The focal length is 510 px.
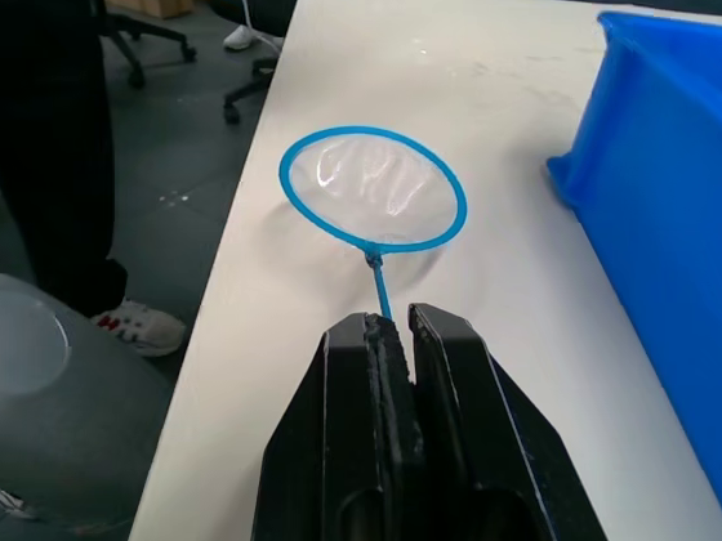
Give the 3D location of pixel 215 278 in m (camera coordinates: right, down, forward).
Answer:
(-0.058, 0.003, 0.203)

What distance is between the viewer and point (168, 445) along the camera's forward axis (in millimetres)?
151

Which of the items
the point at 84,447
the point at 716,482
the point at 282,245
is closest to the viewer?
the point at 716,482

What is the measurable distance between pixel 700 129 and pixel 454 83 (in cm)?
25.2

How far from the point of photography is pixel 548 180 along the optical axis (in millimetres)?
293

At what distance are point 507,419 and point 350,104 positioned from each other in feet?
1.03

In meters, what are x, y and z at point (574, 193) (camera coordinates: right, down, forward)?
(0.111, -0.040, 0.263)

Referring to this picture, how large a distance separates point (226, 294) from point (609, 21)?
20.7 cm

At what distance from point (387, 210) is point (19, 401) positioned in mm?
226

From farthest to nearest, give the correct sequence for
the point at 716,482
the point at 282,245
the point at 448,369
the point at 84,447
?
1. the point at 84,447
2. the point at 282,245
3. the point at 716,482
4. the point at 448,369

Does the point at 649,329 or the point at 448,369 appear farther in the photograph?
the point at 649,329

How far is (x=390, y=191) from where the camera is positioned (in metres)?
0.21

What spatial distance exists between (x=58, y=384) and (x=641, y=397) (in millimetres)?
300

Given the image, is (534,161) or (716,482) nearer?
(716,482)

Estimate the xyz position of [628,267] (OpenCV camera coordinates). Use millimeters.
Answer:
(115, -1, 214)

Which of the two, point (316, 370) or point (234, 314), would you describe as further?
point (234, 314)

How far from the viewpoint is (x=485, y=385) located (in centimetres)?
6.8

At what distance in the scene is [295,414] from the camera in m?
0.07

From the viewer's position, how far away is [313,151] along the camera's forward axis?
0.21 m

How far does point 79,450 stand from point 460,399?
1.038 ft

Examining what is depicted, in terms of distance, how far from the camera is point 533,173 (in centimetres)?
29.9

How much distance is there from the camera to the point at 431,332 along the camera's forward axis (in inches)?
3.06

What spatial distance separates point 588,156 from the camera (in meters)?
0.25
